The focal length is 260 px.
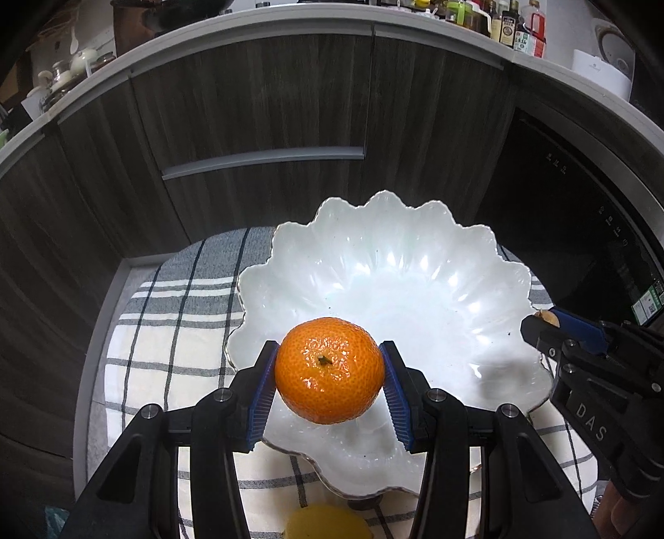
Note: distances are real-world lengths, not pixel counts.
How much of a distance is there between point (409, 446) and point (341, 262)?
0.223 metres

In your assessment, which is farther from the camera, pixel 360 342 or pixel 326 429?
pixel 326 429

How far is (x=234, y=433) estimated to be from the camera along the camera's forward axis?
58 millimetres

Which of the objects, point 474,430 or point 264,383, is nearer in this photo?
point 474,430

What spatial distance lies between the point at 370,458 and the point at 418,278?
0.641 feet

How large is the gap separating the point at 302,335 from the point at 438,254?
0.733ft

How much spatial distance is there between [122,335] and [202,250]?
6.30 inches

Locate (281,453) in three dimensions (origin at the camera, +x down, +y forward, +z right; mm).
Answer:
(155, 172, -42)

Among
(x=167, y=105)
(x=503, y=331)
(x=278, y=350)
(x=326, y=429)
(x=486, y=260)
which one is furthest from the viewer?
(x=167, y=105)

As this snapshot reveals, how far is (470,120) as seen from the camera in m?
0.541

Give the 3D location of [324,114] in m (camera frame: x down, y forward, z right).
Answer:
(-0.380, 0.542, -0.017)

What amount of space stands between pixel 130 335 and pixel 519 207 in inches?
33.40

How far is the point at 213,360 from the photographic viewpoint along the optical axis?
0.223 m

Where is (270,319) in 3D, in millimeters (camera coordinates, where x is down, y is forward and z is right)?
(43, 215, -53)

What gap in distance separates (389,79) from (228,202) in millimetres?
564

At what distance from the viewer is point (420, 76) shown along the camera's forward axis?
458 millimetres

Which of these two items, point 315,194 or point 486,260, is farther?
point 315,194

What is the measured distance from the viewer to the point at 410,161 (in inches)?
25.79

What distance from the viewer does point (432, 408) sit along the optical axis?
0.066 metres

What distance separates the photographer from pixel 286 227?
239 mm

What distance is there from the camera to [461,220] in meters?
0.834

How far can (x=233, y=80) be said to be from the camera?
0.442 metres

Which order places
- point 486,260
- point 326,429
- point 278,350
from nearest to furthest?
point 278,350 → point 326,429 → point 486,260
